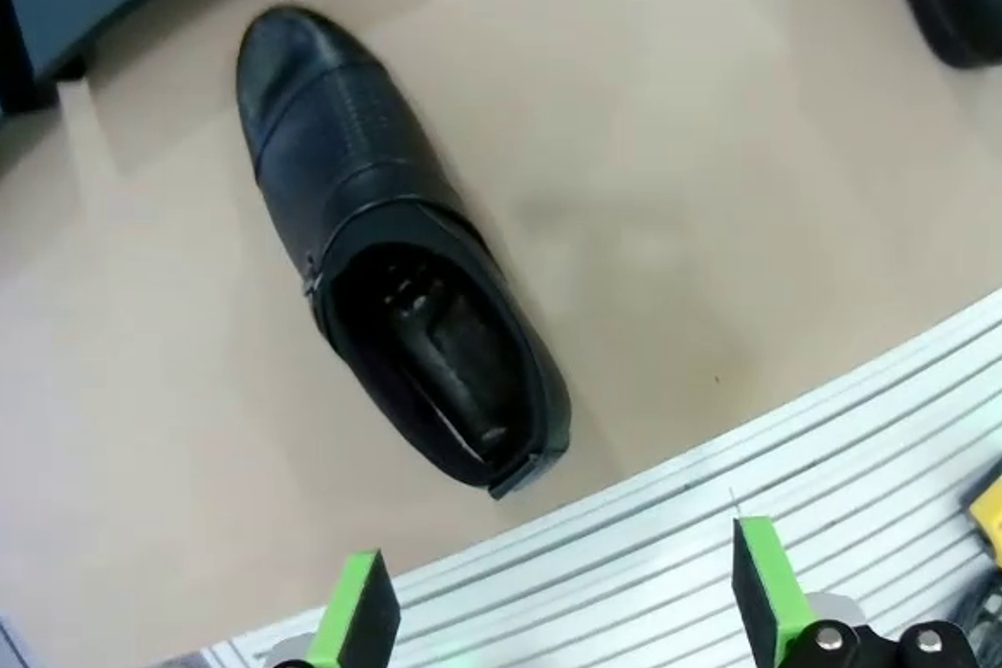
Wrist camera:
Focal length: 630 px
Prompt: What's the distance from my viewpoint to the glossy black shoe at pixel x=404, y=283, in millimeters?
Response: 287

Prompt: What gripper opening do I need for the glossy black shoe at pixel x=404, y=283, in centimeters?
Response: 6.9

